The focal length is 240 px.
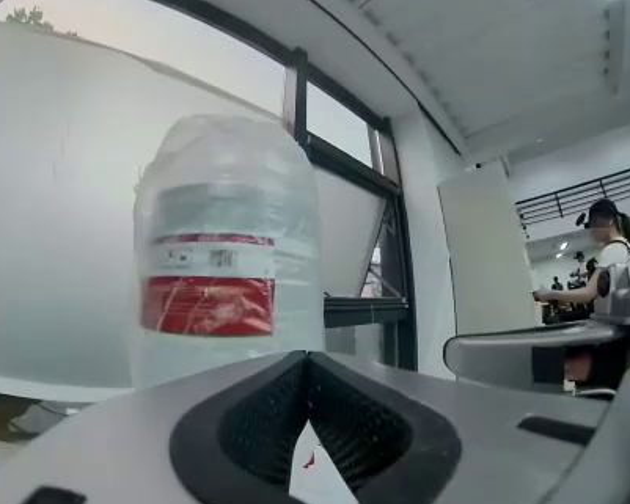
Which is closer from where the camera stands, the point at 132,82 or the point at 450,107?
the point at 132,82

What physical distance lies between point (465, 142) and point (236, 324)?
9.922 ft

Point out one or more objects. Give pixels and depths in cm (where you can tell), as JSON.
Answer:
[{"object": "person", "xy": [607, 259]}, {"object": "bottle", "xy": [227, 259], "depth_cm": 22.1}]

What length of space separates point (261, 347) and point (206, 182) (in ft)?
0.572

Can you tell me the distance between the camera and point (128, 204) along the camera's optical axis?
60.7cm

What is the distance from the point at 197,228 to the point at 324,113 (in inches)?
56.76

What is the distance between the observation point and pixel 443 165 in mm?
1666

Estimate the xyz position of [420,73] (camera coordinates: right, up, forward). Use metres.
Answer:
(0.877, 1.456, 1.567)

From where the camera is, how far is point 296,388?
0.098 meters

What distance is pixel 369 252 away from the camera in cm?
144.8

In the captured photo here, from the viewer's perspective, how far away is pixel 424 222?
1447mm

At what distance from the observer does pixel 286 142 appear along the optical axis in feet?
0.934

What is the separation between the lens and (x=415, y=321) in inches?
54.50

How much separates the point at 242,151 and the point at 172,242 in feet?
0.403

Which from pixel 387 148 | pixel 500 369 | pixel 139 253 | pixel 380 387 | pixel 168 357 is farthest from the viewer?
pixel 387 148

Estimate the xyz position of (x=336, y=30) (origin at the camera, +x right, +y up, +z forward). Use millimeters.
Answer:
(143, 1317, 1087)

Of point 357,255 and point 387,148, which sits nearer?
point 357,255

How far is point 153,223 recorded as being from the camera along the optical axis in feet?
0.764
